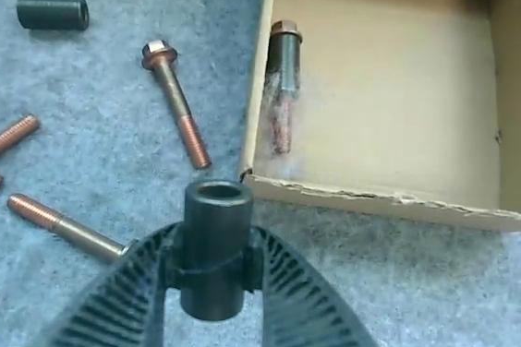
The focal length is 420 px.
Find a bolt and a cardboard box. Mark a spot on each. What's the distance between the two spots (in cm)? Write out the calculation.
Bolt: at (161, 54), depth ≈ 22.8 cm
Cardboard box: at (408, 18), depth ≈ 26.1 cm
Offset in the image plane ≈ 15.2 cm
Depth offset = 26.1 - 22.8 = 3.3 cm
Total distance = √(offset in the image plane² + depth offset²) = √(15.2² + 3.3²) = 15.6 cm
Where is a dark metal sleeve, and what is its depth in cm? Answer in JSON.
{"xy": [39, 11], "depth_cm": 23.0}
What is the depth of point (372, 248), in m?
0.221
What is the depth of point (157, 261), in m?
0.106
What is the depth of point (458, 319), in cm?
21.4
